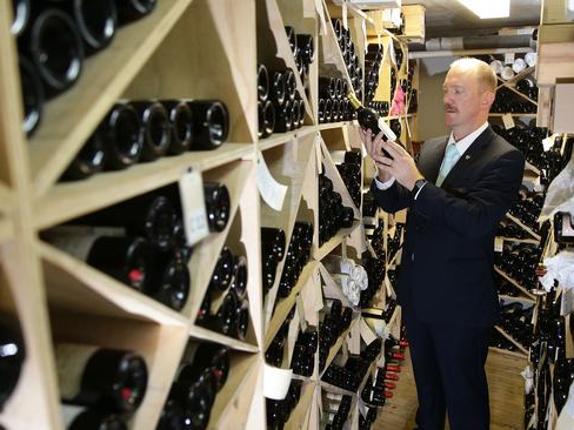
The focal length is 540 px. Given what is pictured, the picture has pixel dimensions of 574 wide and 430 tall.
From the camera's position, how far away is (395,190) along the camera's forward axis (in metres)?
2.36

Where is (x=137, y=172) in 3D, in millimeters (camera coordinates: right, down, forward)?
(-251, -72, 909)

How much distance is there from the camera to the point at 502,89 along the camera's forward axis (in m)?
4.62

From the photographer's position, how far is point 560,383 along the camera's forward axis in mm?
1766

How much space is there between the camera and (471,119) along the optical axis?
7.19 ft

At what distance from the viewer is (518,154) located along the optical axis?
2.08 meters

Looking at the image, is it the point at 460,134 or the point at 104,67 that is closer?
the point at 104,67

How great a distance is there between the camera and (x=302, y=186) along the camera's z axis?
182 centimetres

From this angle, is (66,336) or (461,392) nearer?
(66,336)

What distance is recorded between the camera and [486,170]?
2.08 metres

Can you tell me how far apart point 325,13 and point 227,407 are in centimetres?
150

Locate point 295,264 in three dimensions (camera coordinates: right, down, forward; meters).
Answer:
(0.03, 0.17, 1.83)

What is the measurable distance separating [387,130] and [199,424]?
1.43m

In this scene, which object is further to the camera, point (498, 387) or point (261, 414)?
point (498, 387)

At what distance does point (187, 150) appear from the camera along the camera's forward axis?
3.76ft

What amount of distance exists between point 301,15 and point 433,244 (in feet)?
3.46

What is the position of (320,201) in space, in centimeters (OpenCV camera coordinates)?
(14, -6, 220)

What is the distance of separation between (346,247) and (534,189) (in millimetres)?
2290

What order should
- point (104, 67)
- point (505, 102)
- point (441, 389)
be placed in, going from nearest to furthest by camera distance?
point (104, 67)
point (441, 389)
point (505, 102)

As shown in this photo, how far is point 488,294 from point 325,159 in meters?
0.88

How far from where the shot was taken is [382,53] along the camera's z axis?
3.31 m

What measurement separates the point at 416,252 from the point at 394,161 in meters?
0.44

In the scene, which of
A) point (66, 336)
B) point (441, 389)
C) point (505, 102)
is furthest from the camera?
point (505, 102)
